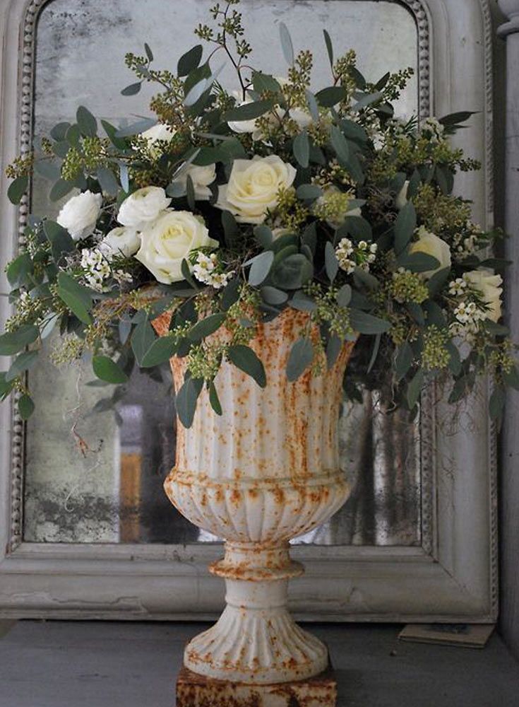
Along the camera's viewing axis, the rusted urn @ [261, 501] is 1.40 m out.
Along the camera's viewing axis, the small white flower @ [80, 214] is 1.40 m out.
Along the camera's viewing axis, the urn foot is 1.46 m out.
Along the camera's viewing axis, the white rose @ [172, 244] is 1.33 m out.
